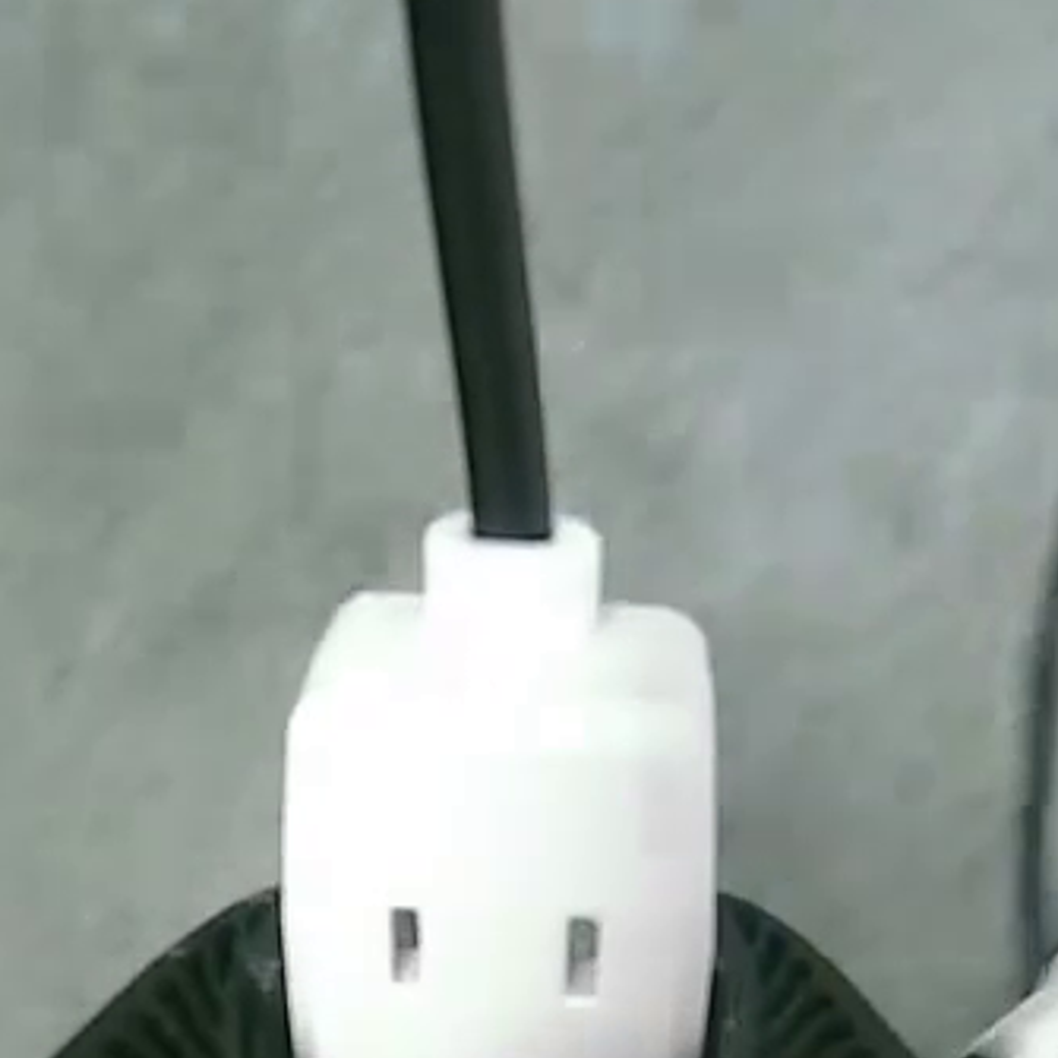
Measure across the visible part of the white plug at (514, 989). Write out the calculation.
Physical size ≈ 3.4 cm
Edge pixels: (288, 982), (705, 996)
Apparent size = √((705 − 288)² + (996 − 982)²) = 417 px
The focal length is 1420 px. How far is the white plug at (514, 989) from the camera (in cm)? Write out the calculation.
Depth = focal length × physical size / apparent size = 1420 × 3.4 / 417 = 11.6 cm
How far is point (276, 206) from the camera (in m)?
0.193
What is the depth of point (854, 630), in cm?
23.4
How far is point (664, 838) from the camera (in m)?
0.114
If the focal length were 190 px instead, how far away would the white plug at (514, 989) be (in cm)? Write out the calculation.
Depth = focal length × physical size / apparent size = 190 × 3.4 / 417 = 1.5 cm
